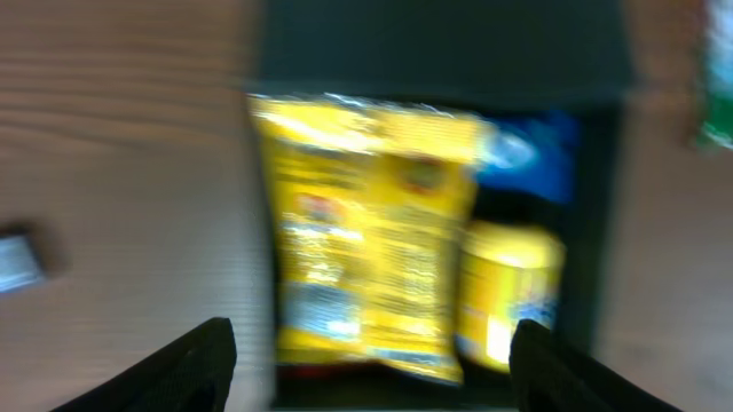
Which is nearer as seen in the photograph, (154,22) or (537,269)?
(537,269)

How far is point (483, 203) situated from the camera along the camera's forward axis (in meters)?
0.264

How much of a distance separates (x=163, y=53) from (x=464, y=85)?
0.215 metres

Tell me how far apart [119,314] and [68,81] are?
180 millimetres

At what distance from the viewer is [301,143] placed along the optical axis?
0.206 metres

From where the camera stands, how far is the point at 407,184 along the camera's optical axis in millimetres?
198

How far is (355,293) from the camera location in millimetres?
215

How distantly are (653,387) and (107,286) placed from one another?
1.465 feet

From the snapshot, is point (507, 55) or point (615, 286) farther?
point (615, 286)

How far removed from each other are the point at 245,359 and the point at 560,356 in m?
0.283

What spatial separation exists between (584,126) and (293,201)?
0.614 ft

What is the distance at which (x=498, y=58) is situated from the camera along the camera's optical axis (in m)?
0.189

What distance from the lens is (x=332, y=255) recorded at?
21.2cm

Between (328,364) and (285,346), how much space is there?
0.096 ft

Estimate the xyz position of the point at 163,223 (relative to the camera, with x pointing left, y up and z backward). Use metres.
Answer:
(0.158, -0.013, -0.283)

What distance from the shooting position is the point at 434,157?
20.2 centimetres

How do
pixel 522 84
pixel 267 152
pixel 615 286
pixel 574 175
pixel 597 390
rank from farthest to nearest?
pixel 615 286, pixel 574 175, pixel 267 152, pixel 522 84, pixel 597 390

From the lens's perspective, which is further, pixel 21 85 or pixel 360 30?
pixel 21 85

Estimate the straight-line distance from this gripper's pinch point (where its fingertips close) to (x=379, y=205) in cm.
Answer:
11.2

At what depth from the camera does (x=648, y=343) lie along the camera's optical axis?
0.293m

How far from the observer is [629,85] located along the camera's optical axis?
0.603 feet

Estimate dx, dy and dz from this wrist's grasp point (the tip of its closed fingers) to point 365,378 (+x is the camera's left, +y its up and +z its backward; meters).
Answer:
(0.001, -0.076, -0.141)

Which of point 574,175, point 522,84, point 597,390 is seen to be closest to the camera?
point 597,390

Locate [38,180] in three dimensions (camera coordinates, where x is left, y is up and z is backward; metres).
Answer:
(0.251, 0.020, -0.279)

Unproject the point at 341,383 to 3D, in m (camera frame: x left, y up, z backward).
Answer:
(0.018, -0.112, -0.234)

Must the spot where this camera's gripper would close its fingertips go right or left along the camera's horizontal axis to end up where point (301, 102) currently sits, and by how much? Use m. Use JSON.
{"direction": "left", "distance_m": 0.035}

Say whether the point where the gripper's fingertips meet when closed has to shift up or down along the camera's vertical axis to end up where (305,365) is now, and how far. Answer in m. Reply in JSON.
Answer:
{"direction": "down", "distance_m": 0.067}
